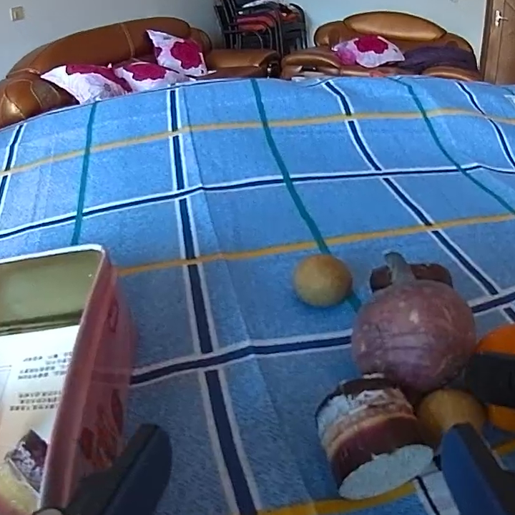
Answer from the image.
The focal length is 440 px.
Planning a pinch grasp: is the brown round fruit at (x=324, y=280) narrower than the 0.04 m finger gap? (yes/no)

yes

Depth-wise, the brown round fruit at (x=324, y=280) or the brown armchair at (x=22, y=96): which comes first?

the brown round fruit

